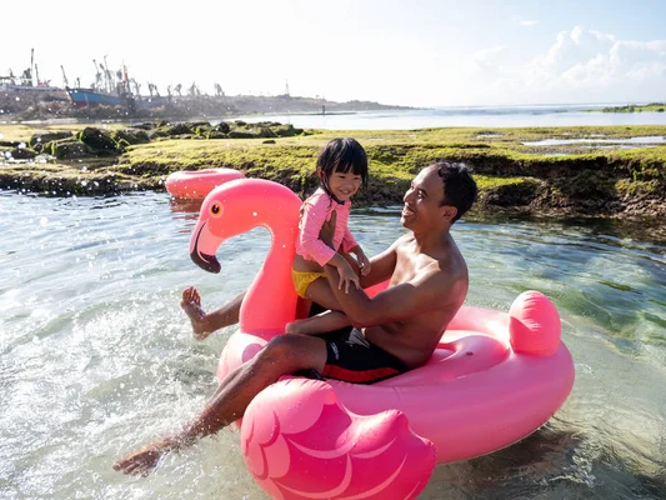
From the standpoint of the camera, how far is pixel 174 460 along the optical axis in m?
3.09

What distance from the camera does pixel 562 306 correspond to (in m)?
5.43

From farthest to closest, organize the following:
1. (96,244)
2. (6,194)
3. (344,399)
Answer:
(6,194)
(96,244)
(344,399)

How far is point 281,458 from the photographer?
2.24 metres

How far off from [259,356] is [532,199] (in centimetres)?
785

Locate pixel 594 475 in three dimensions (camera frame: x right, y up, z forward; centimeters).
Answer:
(146, -126, 302)

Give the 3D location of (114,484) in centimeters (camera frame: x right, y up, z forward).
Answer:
(-120, -128, 295)

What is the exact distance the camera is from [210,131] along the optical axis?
21506 millimetres

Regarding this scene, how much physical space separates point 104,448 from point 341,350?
63.0 inches

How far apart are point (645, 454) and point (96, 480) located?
3.18m

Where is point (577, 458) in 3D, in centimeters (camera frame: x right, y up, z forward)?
(144, -122, 317)

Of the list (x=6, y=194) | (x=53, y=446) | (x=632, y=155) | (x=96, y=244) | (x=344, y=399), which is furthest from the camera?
(x=6, y=194)

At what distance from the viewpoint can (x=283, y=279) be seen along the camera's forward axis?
3477 mm

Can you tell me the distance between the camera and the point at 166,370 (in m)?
4.18

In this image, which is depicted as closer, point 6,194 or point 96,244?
point 96,244

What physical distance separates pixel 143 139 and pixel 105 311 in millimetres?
16315

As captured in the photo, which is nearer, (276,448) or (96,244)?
(276,448)

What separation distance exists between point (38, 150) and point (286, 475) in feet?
61.6

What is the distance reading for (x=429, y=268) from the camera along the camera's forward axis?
9.32 feet

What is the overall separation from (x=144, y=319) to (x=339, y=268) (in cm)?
292

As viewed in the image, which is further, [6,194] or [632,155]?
[6,194]

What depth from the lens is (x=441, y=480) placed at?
2.94 meters

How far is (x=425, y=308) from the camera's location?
2810 mm
